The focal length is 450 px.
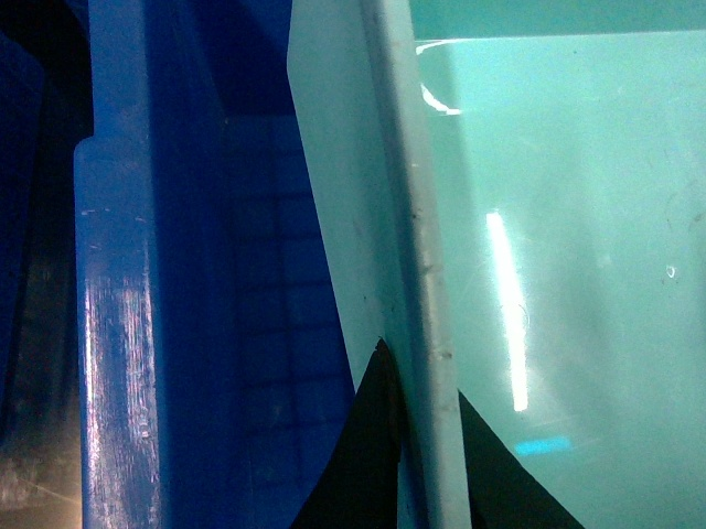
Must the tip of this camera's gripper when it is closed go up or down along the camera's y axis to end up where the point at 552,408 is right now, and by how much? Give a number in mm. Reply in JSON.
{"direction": "down", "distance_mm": 27}

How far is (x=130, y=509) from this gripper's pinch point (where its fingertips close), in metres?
0.072

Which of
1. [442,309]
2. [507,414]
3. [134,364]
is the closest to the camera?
[442,309]

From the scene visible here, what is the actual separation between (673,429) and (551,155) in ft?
0.393

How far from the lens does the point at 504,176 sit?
0.172 meters

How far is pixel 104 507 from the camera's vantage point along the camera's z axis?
0.105m

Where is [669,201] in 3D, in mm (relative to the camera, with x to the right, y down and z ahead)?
(129, -32, 189)

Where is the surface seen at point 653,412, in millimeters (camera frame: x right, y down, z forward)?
(115, 55, 177)

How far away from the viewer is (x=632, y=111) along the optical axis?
0.189 m

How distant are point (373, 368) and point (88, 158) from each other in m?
0.107

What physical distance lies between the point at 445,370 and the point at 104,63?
144 mm

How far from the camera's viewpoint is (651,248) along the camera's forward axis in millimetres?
186

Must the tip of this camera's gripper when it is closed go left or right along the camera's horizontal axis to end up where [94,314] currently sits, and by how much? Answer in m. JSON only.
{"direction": "left", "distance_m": 0.080}

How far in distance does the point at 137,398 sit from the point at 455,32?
0.540ft

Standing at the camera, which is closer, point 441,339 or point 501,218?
point 441,339

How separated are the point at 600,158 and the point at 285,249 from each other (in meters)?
0.201

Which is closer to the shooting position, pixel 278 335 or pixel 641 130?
pixel 641 130

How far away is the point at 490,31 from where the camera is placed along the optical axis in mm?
172

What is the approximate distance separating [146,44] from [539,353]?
175mm

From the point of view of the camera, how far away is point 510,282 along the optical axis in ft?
0.556

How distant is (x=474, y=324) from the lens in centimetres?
16.3

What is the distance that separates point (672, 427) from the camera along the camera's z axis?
0.582ft

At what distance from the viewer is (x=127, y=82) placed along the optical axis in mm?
140

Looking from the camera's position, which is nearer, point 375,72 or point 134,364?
point 375,72

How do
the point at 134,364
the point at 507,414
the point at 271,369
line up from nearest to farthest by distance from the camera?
the point at 134,364, the point at 507,414, the point at 271,369

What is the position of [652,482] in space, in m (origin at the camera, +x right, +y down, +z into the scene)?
(0.111, 0.080, 0.172)

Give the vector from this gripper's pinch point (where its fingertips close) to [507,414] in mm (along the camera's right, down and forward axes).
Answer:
(43, 28, 62)
